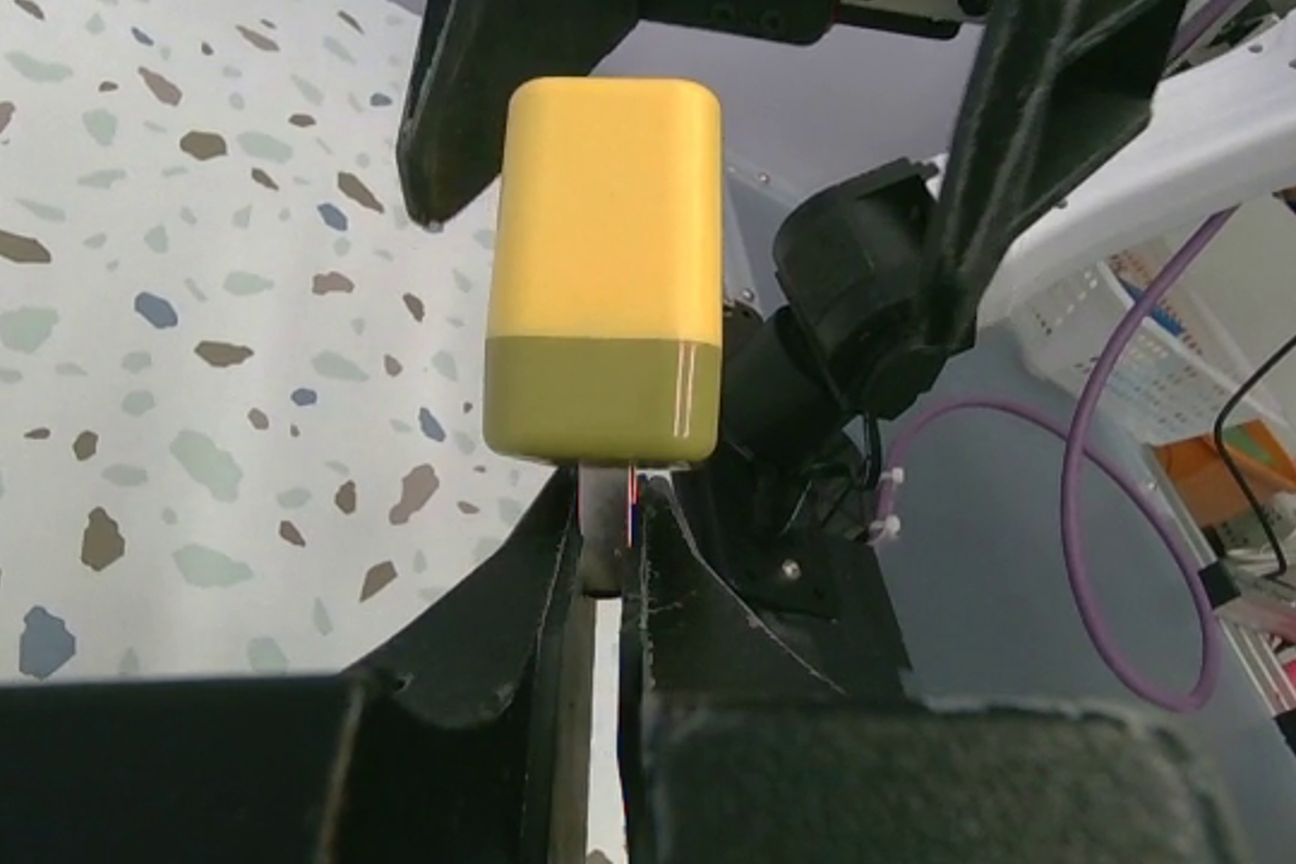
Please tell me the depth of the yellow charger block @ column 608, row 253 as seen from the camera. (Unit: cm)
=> about 10.1cm
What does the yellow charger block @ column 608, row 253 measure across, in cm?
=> about 2.5cm
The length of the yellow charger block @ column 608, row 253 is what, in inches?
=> about 1.7in
